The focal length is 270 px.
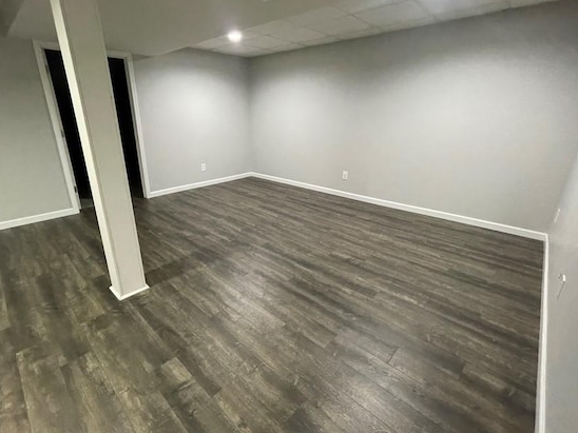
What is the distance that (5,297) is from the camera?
7.22 feet

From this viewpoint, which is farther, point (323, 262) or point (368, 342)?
point (323, 262)

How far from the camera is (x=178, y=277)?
8.35ft

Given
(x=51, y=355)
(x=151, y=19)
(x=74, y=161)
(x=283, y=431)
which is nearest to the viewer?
(x=283, y=431)

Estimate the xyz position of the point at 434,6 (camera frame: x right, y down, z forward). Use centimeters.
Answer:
(151, -221, 290)

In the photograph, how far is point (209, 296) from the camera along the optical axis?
2.31m

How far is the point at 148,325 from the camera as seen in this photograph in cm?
197

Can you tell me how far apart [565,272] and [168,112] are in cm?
535

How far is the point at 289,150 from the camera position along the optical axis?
5579 mm

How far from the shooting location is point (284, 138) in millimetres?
5605

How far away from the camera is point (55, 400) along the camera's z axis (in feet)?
4.71

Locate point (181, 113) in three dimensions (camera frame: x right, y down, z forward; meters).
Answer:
(-2.01, -1.93, 4.93)

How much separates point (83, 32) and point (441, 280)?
11.1ft

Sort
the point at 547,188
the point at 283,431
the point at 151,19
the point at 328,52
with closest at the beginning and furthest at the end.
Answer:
the point at 283,431 → the point at 151,19 → the point at 547,188 → the point at 328,52

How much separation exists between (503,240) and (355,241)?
66.9 inches

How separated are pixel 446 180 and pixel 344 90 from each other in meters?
2.13

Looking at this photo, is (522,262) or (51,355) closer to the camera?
(51,355)

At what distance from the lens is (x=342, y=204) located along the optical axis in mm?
4593

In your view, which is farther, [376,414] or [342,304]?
[342,304]

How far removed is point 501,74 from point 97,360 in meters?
4.65

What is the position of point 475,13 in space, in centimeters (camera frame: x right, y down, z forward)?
(207, -229, 312)

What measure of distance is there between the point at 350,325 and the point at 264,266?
1.06 meters

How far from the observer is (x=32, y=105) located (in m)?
3.38
